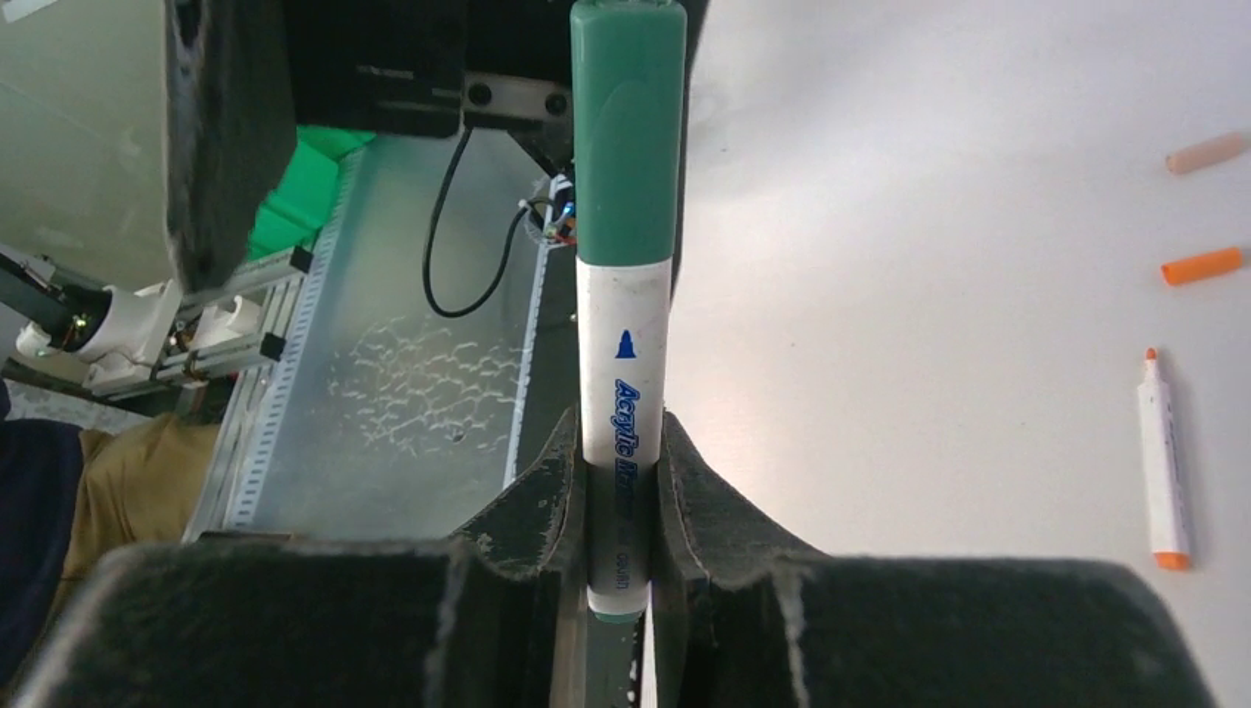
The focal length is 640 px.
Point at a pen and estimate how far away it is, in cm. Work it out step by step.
Pixel: (1166, 509)
Endpoints: (1150, 348), (1173, 570)
Size in the image = √((1173 − 1150)² + (570 − 348)²) = 223 px
True size ≈ 11.2 cm
Distance = focal length × true size / size in the image = 640 × 11.2 / 223 = 32.1 cm
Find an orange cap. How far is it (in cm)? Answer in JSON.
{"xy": [1213, 264], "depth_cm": 33.3}
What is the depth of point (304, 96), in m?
0.151
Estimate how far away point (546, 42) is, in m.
0.169
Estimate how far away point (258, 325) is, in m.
0.801
